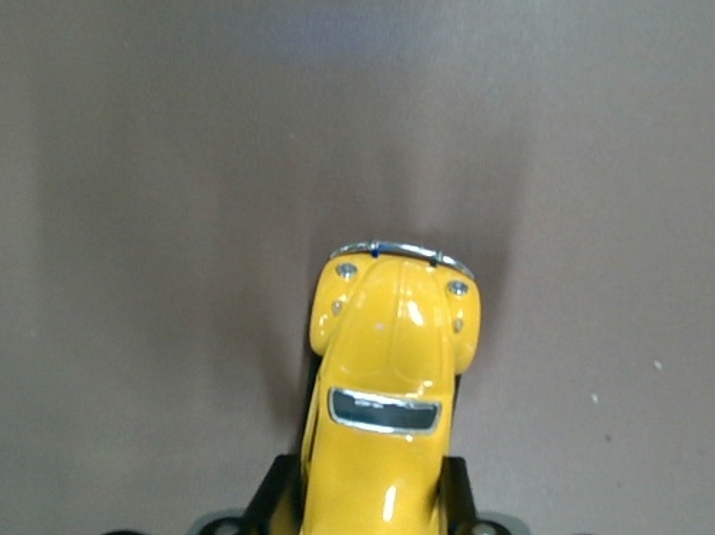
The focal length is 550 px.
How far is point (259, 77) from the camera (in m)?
0.15
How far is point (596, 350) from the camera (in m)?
0.17
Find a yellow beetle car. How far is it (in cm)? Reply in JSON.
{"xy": [398, 306], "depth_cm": 14.1}
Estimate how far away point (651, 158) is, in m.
0.16
